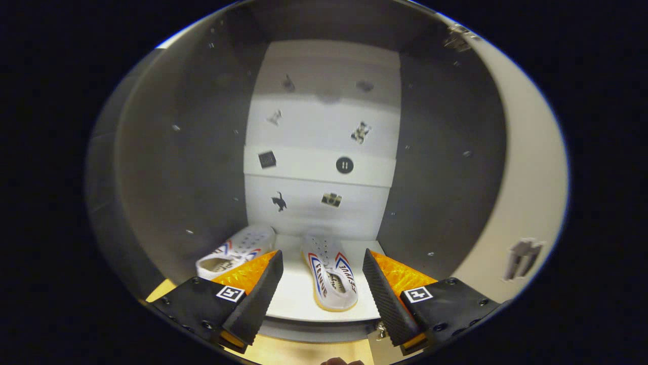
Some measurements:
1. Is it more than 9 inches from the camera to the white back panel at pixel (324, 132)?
yes
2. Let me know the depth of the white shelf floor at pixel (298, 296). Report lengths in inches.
8.3 inches
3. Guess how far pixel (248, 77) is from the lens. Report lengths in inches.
9.7 inches
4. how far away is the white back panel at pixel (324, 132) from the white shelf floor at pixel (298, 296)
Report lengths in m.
0.358 metres
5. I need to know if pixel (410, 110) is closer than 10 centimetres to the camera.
no
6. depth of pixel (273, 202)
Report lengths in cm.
37.3 centimetres
